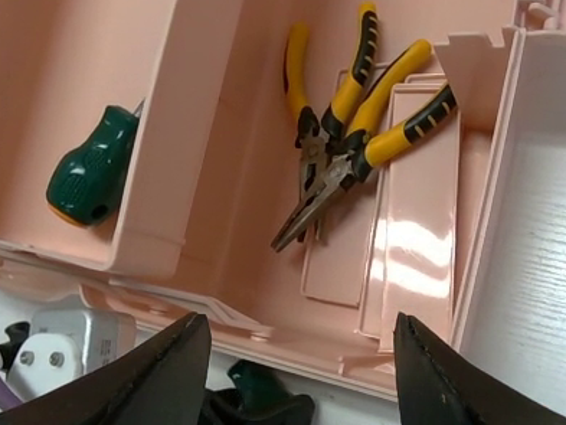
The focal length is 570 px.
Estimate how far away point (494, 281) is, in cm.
33.2
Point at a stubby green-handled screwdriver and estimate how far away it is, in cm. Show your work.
Pixel: (88, 177)
Opposite edges: (76, 225), (103, 111)
Span in pixels = √((103 - 76)² + (225 - 111)²) = 117 px
Actual span ≈ 5.6 cm
Depth = focal length × actual span / span in pixels = 570 × 5.6 / 117 = 27.3 cm
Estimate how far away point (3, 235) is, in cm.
32.0
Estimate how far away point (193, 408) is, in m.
0.14
